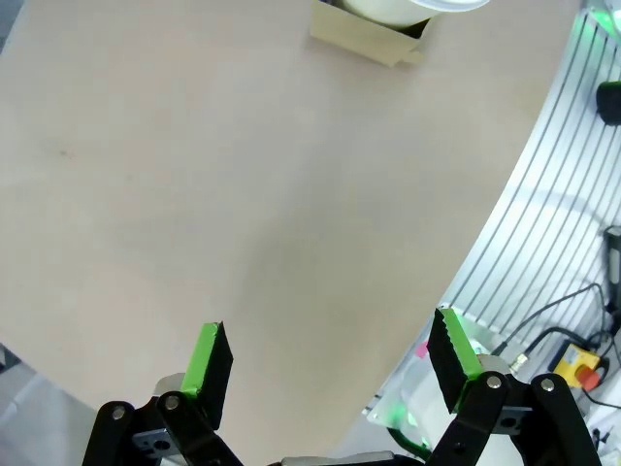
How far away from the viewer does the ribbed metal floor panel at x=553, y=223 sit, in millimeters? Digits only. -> 480
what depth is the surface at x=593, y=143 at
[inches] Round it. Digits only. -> 18
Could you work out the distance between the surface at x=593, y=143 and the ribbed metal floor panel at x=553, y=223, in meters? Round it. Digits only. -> 0.17
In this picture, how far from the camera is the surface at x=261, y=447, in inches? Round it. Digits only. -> 16
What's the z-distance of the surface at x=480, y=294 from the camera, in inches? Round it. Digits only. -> 20
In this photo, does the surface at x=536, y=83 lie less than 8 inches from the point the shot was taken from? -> no
